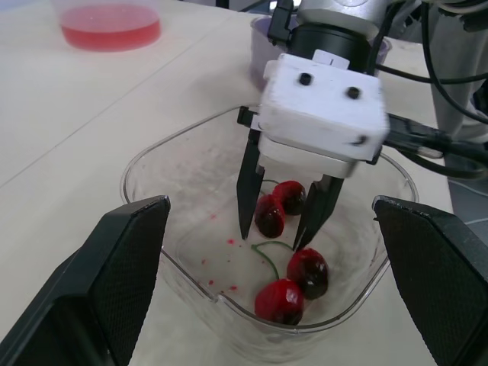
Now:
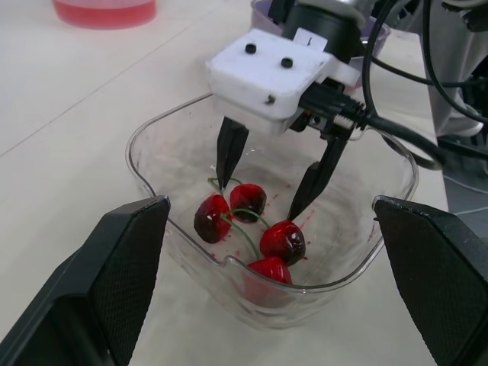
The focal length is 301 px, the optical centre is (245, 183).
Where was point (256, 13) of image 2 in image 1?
[256, 33]
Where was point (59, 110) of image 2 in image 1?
[63, 134]
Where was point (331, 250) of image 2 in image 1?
[332, 275]
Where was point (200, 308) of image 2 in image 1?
[196, 339]
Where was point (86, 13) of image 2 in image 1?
[92, 37]
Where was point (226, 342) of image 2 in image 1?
out of view
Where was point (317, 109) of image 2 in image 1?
moved
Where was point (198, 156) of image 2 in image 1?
[198, 179]
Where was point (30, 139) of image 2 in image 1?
[33, 165]
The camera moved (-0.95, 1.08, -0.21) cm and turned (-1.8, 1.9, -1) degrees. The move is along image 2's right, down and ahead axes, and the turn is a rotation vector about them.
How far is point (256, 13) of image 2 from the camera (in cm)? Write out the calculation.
In image 1: (256, 33)
Lens distortion: small
Corrected for the turn = (256, 33) rotated by (1.8, -1.9, 1) degrees = (249, 21)
Disparity in y = 21 - 13 = 8 px, too small to triangulate
Estimated depth: about 37.0 cm
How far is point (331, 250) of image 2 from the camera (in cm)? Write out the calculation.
In image 1: (332, 275)
Lens distortion: small
Corrected for the turn = (332, 275) rotated by (1.8, -1.9, 1) degrees = (319, 265)
Disparity in y = 265 - 250 = 15 px
Pixels from centre = 265 - 183 = 82 px
Depth = (focal length * move down - pixels from centre * move ahead) / disparity = (301 * 1.08 - 82 * (-0.21)) / 15 = (325.08 - (-17.22)) / 15 = 342.3 / 15 = 22.8 cm
